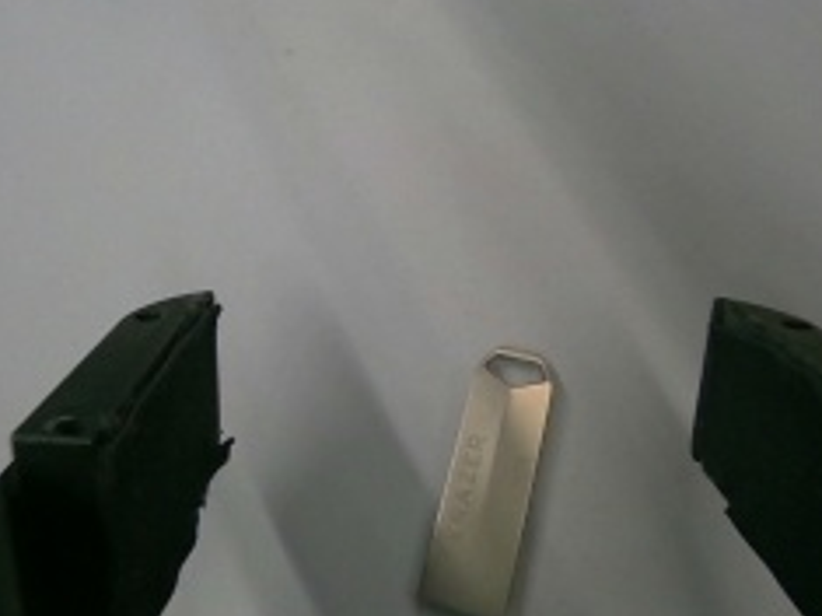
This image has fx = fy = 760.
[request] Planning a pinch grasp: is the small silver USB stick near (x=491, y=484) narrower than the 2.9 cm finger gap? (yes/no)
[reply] yes
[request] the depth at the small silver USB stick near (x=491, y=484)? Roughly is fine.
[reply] I'd estimate 11 cm.
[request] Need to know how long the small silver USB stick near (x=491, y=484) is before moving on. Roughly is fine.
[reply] About 4 cm, I think.
